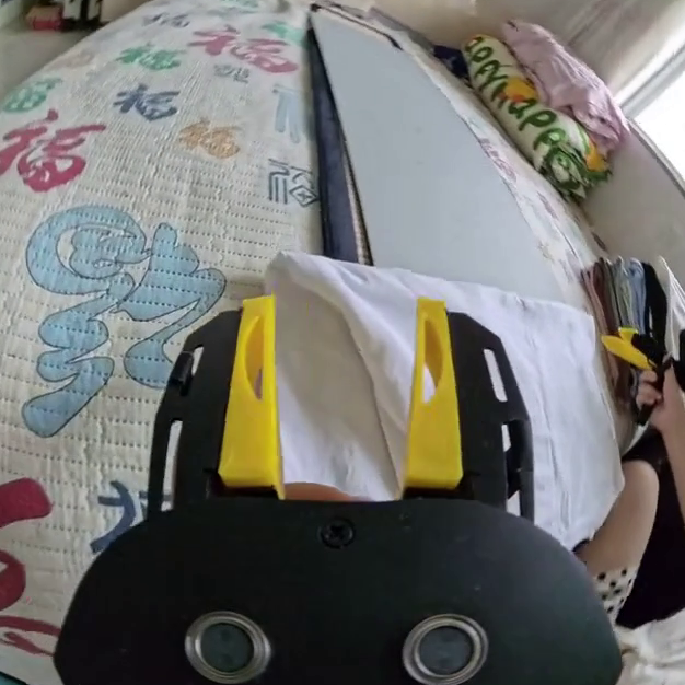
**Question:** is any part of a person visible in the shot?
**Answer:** Yes, a hand and part of a leg show at the right edge.

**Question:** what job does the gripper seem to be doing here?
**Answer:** Handling or folding white cloth

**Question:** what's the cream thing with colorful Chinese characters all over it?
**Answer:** It's a quilted bed cover.

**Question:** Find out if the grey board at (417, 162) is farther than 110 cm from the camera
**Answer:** no

